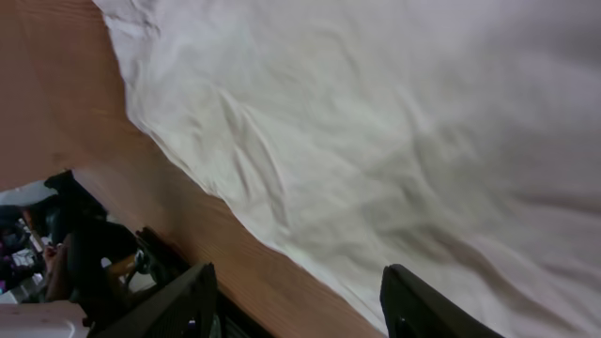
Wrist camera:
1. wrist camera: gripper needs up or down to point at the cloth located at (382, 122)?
up
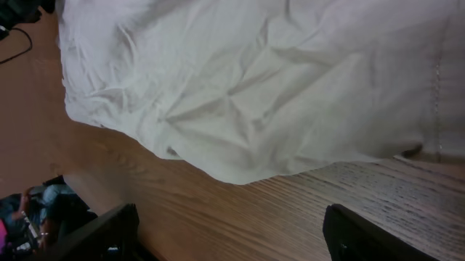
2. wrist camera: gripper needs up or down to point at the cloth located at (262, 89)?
up
